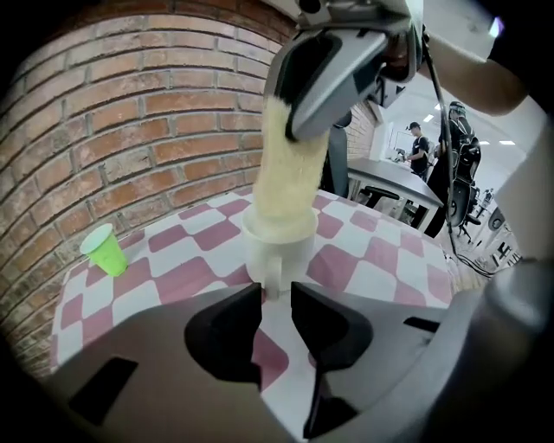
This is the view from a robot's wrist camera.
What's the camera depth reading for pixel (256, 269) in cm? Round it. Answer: 14
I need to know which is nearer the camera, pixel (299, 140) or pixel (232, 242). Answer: pixel (299, 140)
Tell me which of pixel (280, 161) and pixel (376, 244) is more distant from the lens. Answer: pixel (376, 244)
